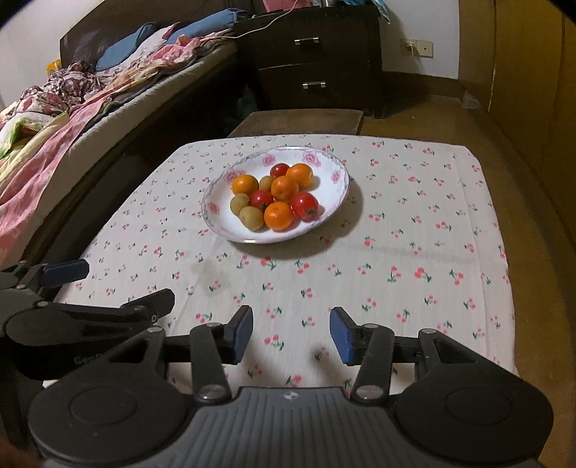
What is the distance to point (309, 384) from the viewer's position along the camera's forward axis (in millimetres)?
206

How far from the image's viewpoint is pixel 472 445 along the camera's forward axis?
33 mm

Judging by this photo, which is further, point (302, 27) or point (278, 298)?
point (302, 27)

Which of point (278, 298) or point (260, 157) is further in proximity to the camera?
point (260, 157)

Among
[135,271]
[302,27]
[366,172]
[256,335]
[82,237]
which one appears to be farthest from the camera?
[302,27]

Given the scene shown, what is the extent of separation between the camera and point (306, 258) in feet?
0.947

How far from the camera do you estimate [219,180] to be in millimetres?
363

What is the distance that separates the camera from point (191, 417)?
0.154ft

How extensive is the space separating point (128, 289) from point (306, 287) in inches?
9.18

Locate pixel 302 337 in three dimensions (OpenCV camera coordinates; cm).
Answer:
(1.0, 8.0, 23.5)

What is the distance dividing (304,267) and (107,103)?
0.565m

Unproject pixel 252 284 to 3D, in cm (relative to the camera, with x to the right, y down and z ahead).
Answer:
(-4.0, 3.7, 28.0)

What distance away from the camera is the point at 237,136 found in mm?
540

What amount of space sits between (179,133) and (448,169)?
668 millimetres

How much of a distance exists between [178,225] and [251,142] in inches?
8.80

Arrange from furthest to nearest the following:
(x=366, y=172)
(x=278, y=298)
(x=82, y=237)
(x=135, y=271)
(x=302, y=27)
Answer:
(x=302, y=27) → (x=82, y=237) → (x=366, y=172) → (x=135, y=271) → (x=278, y=298)

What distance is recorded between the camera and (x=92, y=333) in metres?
0.106

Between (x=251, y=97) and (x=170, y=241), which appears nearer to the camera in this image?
(x=170, y=241)

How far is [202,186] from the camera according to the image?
421mm

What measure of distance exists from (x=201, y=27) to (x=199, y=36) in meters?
0.048

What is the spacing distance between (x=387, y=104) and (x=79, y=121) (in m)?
1.249

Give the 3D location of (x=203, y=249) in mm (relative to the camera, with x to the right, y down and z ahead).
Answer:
(-109, 0, 325)

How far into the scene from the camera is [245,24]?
77.3cm
